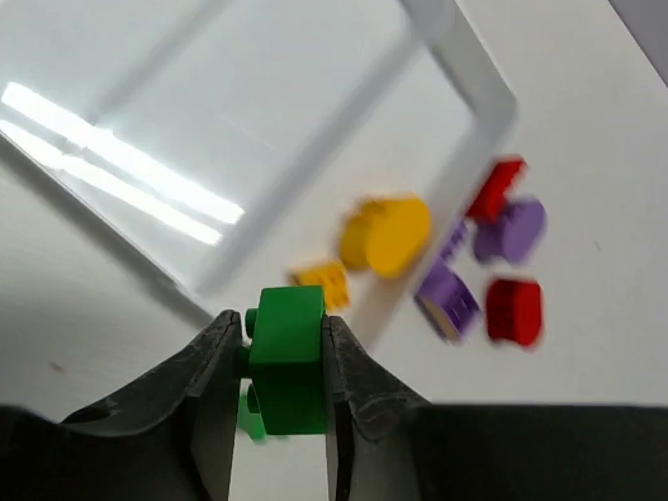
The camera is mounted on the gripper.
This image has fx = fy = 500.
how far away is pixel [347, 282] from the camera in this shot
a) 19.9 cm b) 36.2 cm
b
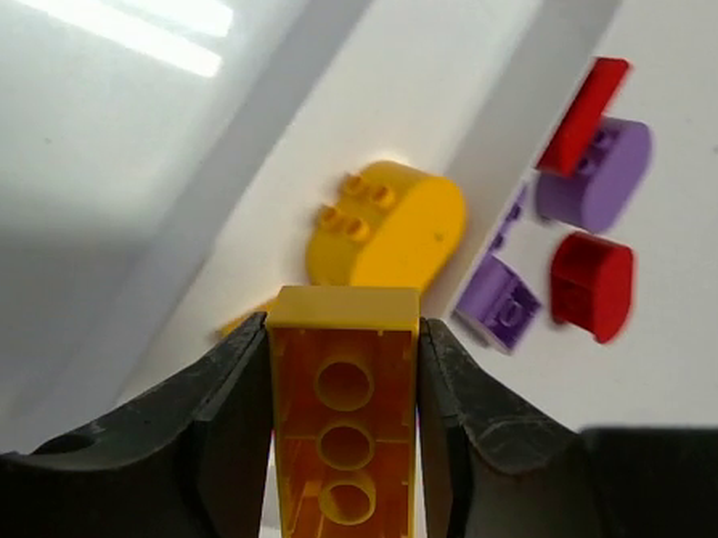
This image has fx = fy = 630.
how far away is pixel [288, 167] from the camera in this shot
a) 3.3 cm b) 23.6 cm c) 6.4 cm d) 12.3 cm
b
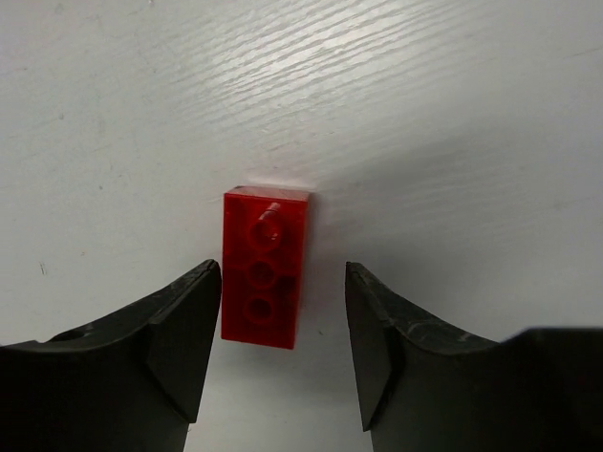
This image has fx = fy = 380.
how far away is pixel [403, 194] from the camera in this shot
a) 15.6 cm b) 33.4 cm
a
